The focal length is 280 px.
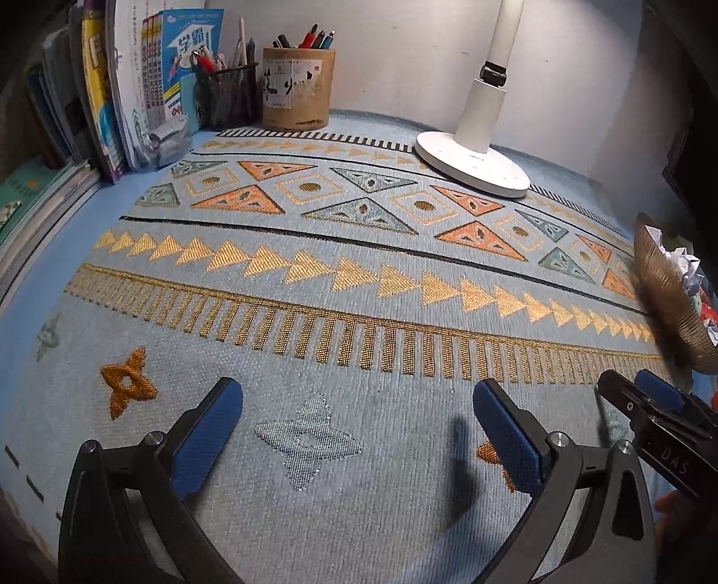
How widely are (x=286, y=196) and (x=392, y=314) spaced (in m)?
0.14

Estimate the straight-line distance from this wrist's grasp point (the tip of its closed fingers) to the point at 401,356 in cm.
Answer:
2.5

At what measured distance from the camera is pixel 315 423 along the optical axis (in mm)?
111

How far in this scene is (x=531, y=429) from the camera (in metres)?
0.07

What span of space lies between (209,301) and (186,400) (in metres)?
0.06

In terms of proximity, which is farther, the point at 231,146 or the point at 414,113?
the point at 414,113

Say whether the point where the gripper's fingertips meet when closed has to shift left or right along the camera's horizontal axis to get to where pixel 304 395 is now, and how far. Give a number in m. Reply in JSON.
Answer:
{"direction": "left", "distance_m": 0.023}

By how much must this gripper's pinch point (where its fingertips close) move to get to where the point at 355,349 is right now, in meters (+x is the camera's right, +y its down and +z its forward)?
(0.000, -0.010, 0.005)

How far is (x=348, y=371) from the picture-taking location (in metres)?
0.13

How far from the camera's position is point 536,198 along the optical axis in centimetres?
29.1

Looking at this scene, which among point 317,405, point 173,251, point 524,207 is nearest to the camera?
point 317,405

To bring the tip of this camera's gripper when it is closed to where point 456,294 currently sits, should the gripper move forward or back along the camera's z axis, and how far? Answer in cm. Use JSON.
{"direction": "forward", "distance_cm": 3.6}

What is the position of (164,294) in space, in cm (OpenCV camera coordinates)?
(-11.7, -0.3, 14.0)

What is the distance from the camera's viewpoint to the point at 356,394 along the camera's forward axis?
0.12 m

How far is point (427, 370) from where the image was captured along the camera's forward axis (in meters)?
0.13

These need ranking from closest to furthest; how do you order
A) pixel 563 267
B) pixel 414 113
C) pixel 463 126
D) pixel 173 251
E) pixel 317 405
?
pixel 317 405 < pixel 173 251 < pixel 563 267 < pixel 463 126 < pixel 414 113

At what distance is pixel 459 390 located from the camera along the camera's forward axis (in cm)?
12.7

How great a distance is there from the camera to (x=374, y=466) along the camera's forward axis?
102 mm

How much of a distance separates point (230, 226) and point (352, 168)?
13.9cm

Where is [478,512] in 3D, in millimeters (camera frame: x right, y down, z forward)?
(56, 97, 89)

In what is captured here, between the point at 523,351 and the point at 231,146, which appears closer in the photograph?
the point at 523,351

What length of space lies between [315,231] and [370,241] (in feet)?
0.13

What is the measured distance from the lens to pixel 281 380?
0.12m

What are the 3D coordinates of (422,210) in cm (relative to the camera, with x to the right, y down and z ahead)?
(5.6, -7.5, 22.1)

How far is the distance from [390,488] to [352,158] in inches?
11.44

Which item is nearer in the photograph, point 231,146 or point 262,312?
point 262,312

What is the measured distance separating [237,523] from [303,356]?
0.282ft
